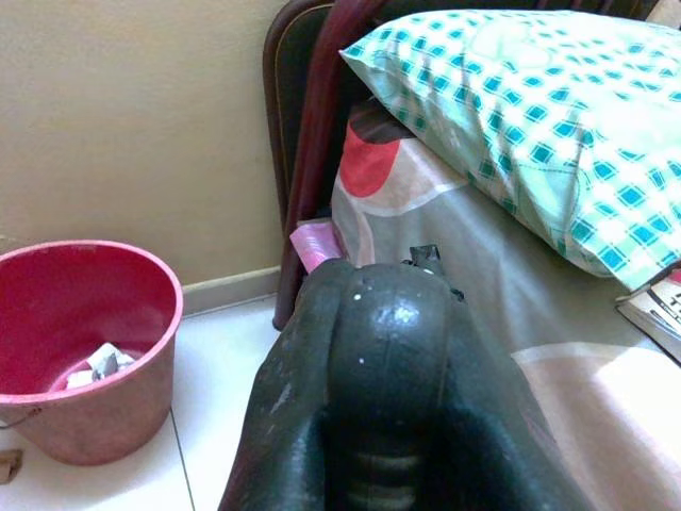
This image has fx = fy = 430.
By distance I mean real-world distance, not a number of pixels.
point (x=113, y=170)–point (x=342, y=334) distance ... 68.6 centimeters
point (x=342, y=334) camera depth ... 6.1 centimeters
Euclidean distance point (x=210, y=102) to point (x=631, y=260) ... 56.2 centimeters
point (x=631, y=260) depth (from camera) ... 29.6 centimeters
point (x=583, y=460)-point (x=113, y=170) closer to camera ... Point (x=583, y=460)
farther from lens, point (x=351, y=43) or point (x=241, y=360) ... Point (x=241, y=360)
